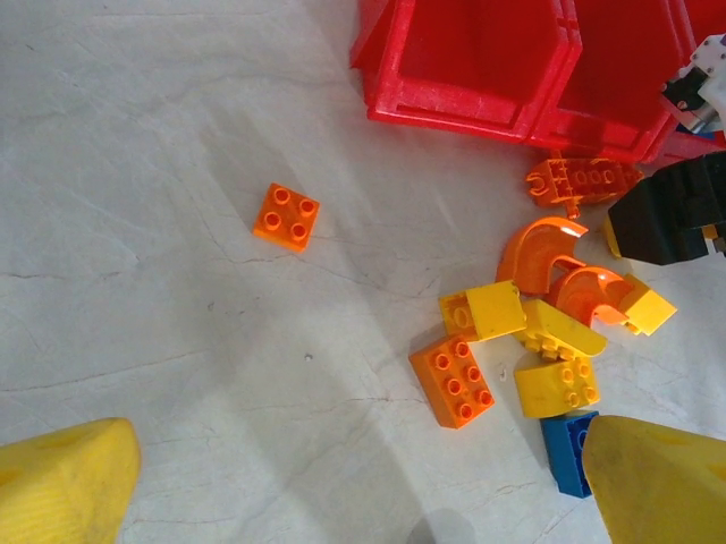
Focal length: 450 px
With the gripper opened to 0.046m, will the orange brick near (x=288, y=214) fit between the fingers?
Answer:
Yes.
The orange brick near (x=288, y=214) — depth? Tell me briefly.
Answer:
Approximately 0.256m.
